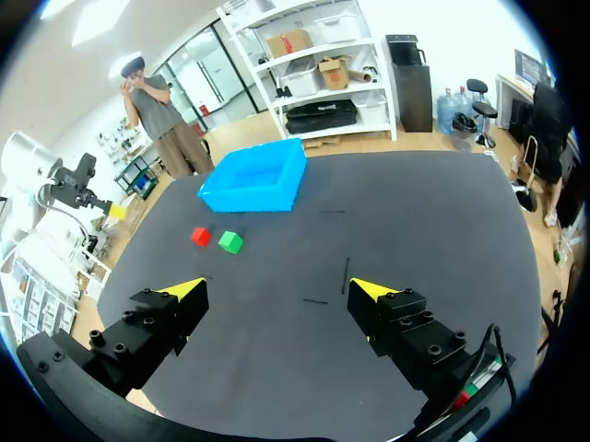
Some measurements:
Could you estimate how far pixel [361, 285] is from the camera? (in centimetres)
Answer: 9.6
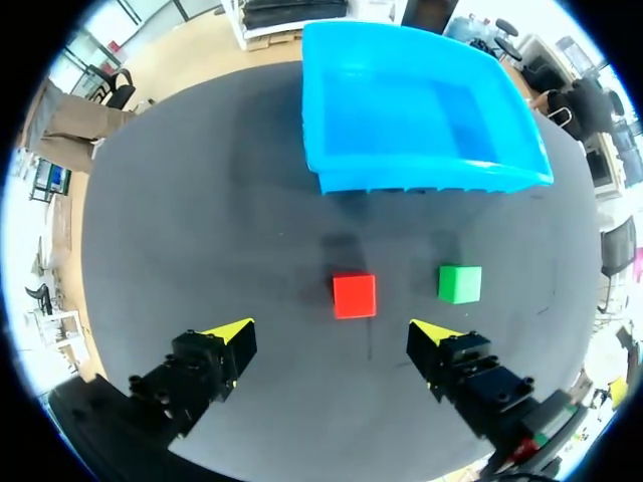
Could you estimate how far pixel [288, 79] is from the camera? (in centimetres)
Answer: 18.1
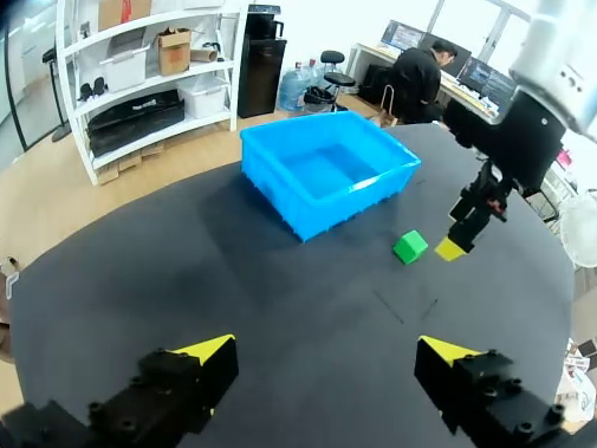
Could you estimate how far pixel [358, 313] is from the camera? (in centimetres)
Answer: 24.9
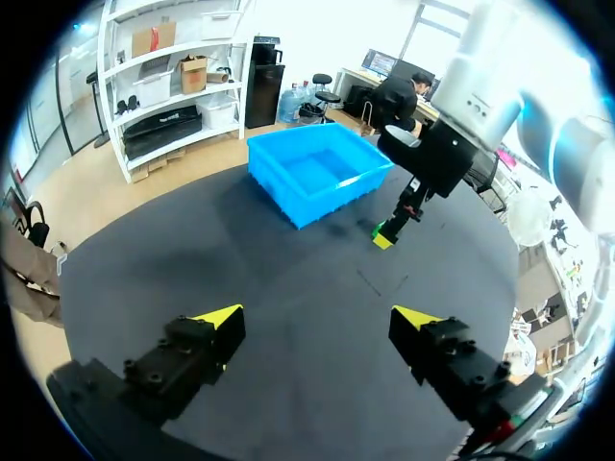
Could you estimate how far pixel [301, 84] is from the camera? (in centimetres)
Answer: 178.7
